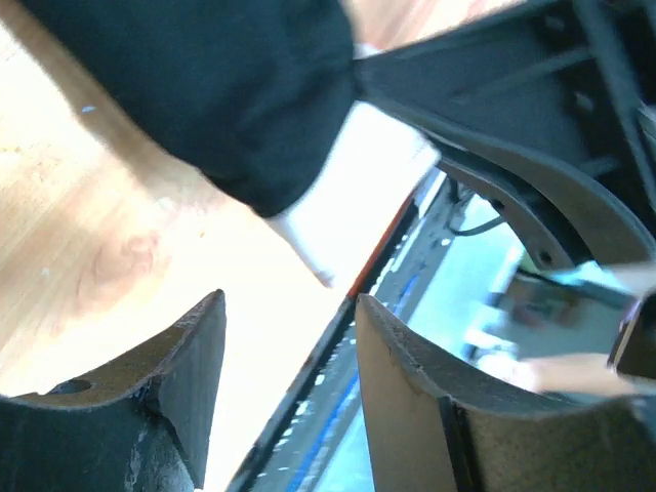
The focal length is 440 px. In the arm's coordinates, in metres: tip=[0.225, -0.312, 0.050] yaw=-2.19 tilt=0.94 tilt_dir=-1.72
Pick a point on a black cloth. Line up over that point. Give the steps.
Black cloth: pixel (224, 72)
Going straight down, the gripper lands at: (199, 255)
Error right in the picture ≈ -0.008 m (measured parallel to the ground, though from here the point appears right of the landing spot)
Error up in the picture ≈ 0.072 m
Picture right, in the arm's axes = (cos(yaw), sin(yaw)) = (cos(-2.19), sin(-2.19)) = (-0.580, -0.814)
Picture up, in the arm's axes = (-sin(yaw), cos(yaw)) = (0.814, -0.580)
Move = error right * picture right + error up * picture up = -0.008 * (-0.580, -0.814) + 0.072 * (0.814, -0.580) = (0.063, -0.035) m
New position = tip + move = (0.225, -0.312) + (0.063, -0.035) = (0.288, -0.347) m
Distance to move = sqrt(0.063^2 + (-0.035)^2) = 0.072 m
Lined up before the move (within 0.02 m)? 0.072 >= 0.02, so no
